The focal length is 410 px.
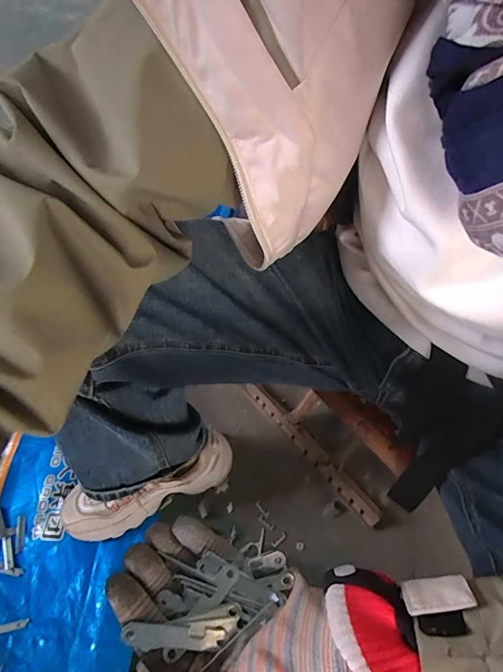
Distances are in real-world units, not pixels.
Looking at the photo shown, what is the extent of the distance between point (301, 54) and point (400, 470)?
41.6 cm

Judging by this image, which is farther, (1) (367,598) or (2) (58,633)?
(2) (58,633)

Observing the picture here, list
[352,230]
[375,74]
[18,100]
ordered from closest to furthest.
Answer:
[375,74], [18,100], [352,230]

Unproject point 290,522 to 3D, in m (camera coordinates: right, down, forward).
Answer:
(0.061, 0.287, 0.637)

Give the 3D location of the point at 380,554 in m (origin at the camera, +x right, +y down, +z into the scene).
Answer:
(0.197, 0.331, 0.627)

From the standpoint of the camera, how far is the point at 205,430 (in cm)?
56.9

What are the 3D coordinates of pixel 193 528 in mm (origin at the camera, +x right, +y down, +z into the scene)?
(-34, 113, 242)

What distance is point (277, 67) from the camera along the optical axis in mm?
169

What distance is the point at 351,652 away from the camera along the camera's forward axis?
182 mm

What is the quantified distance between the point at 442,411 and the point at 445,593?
20.1 cm

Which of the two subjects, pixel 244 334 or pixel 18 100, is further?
pixel 244 334

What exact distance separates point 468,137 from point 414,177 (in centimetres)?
4.7

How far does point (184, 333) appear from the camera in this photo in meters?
0.356

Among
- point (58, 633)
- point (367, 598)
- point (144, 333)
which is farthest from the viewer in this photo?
point (58, 633)

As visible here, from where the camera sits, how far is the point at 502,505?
31.5 cm

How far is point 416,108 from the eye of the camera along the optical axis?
165mm

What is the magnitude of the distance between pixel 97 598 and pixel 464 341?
1.933 feet

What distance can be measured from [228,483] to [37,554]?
0.960ft

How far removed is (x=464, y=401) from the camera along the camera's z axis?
13.98 inches

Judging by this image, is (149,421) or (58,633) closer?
(149,421)

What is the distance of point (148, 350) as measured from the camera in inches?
14.10

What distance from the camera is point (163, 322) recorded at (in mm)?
345

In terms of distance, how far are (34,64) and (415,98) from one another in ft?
0.729
